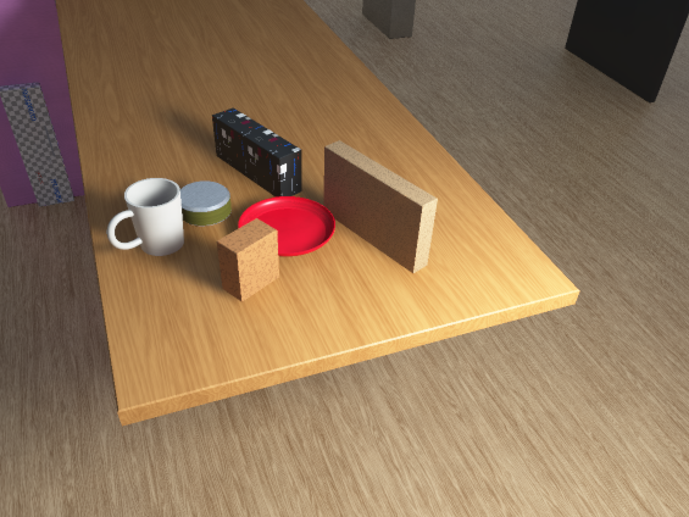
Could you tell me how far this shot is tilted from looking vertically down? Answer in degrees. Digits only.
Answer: 51
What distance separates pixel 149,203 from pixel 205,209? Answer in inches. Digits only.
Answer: 3.2
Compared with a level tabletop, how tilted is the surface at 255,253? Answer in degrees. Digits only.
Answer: 90
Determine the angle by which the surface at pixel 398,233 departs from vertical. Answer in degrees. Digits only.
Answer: 0
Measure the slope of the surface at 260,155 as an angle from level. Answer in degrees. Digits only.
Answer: 89
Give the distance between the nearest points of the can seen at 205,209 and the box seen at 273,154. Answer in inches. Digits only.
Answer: 2.8
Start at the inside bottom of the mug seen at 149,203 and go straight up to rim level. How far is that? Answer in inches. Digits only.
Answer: 3.3
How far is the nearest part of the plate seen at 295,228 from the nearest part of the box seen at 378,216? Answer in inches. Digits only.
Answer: 0.3
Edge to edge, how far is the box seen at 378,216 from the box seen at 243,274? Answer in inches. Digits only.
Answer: 6.2
